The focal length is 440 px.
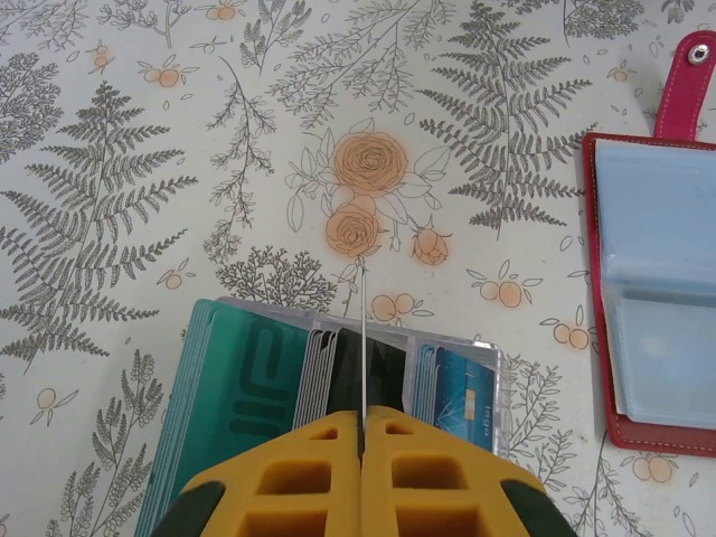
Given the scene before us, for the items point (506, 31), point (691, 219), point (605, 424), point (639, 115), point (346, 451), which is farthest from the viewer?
point (506, 31)

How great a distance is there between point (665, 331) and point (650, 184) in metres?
0.078

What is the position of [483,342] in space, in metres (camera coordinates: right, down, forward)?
(0.061, 0.034, 0.204)

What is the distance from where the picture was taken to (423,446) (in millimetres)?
73

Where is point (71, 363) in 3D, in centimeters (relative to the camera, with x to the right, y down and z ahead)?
(-12.9, 4.3, 20.0)

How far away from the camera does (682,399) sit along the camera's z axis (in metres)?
0.187

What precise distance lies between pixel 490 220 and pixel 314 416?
5.54 inches

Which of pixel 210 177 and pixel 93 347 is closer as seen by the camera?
pixel 93 347

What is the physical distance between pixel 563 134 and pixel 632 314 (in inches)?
4.18

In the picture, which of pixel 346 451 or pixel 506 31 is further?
pixel 506 31

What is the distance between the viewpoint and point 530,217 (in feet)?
0.741

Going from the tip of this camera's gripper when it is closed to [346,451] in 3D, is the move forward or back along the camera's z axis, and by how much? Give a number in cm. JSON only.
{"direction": "back", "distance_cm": 2.1}

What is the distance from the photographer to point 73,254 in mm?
217

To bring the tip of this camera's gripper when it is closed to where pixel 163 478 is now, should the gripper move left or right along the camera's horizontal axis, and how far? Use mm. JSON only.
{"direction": "left", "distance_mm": 54}

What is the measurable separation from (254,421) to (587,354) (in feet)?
0.506

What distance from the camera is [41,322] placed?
0.675 feet

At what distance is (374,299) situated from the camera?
0.692ft

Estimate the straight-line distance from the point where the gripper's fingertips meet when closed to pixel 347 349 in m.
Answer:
0.051

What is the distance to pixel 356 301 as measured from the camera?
0.691ft

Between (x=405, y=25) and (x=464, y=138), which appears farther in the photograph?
(x=405, y=25)

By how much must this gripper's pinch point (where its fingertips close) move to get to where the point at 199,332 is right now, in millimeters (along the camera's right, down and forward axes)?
(-49, -15, 40)

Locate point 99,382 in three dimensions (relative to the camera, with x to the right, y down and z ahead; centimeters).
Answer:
(-11.5, 5.1, 19.7)

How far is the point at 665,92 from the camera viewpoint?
0.781 feet

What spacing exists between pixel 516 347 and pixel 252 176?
15.7 cm

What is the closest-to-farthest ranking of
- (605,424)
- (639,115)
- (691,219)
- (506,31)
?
(605,424)
(691,219)
(639,115)
(506,31)

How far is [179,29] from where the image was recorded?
0.874 feet
